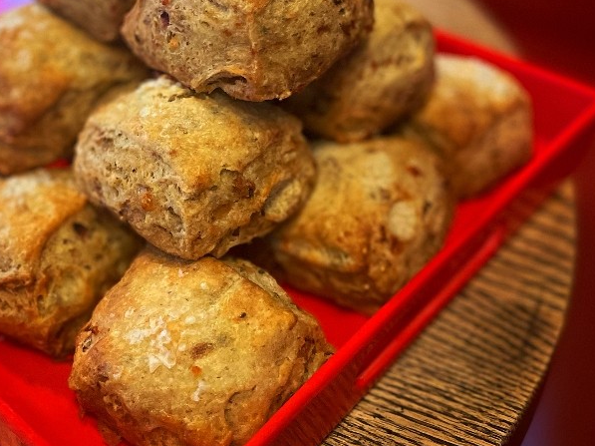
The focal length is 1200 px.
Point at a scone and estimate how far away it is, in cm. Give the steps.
Location: (192, 358)
Edges: (77, 392), (316, 322)
Size in pixels = √((316 − 77)² + (392 − 322)²) = 249 px
Physical size ≈ 7.0 cm
Depth = focal length × physical size ÷ size in pixels = 1200 × 7.0 ÷ 249 = 33.7 cm
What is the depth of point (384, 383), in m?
0.38
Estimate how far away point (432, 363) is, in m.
0.39
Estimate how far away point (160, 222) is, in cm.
34.9
